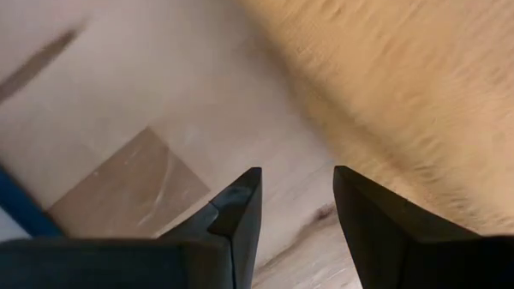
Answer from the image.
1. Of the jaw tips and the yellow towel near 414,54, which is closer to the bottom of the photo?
The jaw tips.
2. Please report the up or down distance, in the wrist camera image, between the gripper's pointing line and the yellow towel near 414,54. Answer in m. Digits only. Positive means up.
0.046
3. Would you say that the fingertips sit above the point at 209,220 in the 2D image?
Yes.
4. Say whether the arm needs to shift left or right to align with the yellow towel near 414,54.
right
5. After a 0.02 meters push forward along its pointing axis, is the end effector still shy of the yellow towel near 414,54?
Yes.
